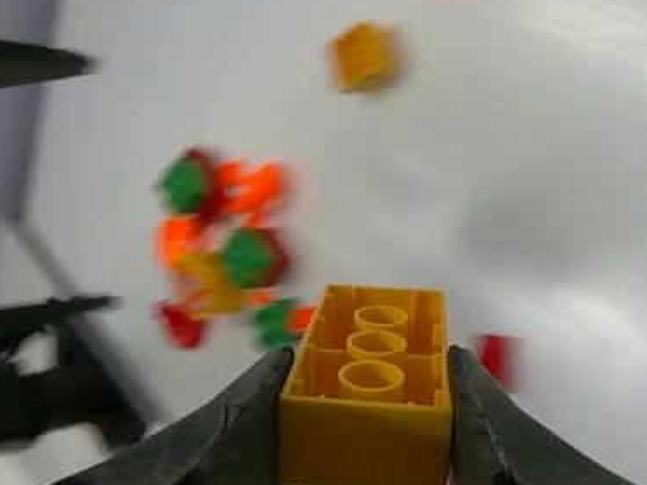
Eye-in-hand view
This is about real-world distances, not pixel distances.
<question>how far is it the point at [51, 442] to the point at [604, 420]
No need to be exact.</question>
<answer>Around 73 cm, point to point.</answer>
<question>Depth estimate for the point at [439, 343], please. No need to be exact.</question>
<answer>That's 15 cm.</answer>
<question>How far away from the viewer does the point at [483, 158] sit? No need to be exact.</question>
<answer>Maybe 38 cm.</answer>
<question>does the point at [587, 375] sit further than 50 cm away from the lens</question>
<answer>no</answer>
